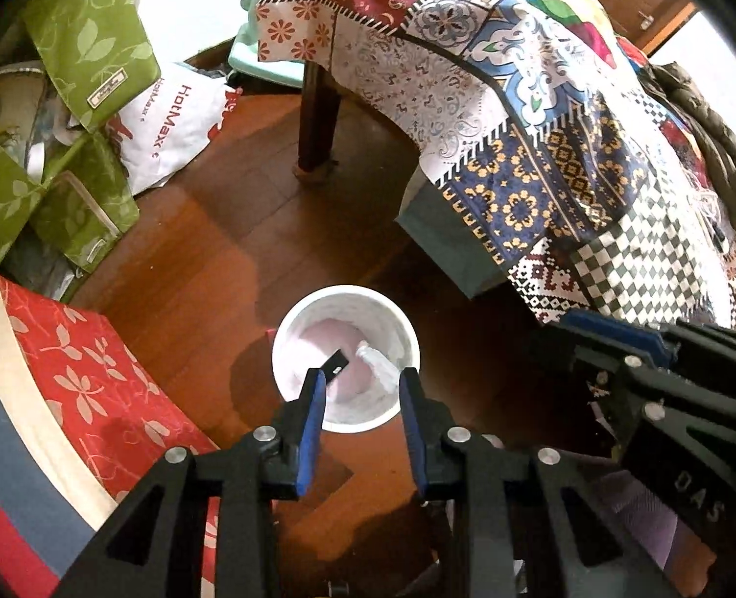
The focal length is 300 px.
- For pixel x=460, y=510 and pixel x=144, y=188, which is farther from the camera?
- pixel x=144, y=188
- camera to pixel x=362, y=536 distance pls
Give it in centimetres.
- about 48 centimeters
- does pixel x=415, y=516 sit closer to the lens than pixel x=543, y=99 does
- no
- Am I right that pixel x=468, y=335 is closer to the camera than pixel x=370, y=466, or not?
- no
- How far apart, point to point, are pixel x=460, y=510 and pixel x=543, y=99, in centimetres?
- about 31 centimeters
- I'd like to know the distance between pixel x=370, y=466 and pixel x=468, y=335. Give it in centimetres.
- about 34 centimeters
